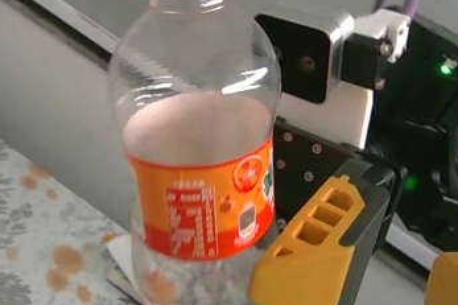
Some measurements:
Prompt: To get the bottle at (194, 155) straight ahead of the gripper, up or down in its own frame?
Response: down

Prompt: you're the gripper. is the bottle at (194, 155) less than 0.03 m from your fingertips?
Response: no

